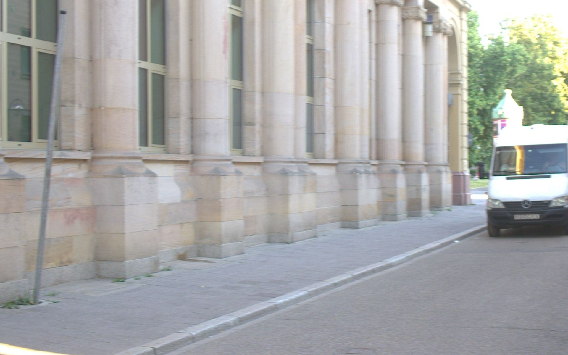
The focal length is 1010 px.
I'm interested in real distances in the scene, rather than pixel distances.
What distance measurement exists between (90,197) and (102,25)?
2.21 metres

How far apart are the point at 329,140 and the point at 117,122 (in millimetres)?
9878

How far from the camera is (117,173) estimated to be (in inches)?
504

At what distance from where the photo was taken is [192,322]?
33.2 feet

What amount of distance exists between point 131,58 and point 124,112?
0.70m

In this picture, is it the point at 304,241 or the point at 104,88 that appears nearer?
the point at 104,88

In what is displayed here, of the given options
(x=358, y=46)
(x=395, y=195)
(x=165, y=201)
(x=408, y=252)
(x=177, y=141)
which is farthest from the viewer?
(x=395, y=195)

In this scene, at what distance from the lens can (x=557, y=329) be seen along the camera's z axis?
950 cm

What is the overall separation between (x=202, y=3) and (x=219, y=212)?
10.6 feet

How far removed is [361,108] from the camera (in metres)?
22.8

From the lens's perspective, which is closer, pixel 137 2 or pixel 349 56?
pixel 137 2

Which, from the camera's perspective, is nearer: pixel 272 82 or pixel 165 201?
pixel 165 201

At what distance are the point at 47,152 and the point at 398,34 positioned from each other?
15229 millimetres

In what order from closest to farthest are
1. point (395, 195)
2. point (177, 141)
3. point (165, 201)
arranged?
point (165, 201) < point (177, 141) < point (395, 195)

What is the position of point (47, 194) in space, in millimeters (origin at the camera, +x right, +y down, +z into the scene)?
(-2737, 234, 11836)

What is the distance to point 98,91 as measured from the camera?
42.9 ft

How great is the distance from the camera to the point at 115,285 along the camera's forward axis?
1245 centimetres

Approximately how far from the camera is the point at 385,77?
85.9 ft

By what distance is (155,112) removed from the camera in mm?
15785

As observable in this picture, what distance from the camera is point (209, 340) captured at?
9.46 m

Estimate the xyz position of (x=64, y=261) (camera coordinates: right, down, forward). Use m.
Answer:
(-2.58, 1.03, 12.00)

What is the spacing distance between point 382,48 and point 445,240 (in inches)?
271

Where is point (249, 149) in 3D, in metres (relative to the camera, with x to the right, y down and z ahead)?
(-0.58, -0.43, 18.32)
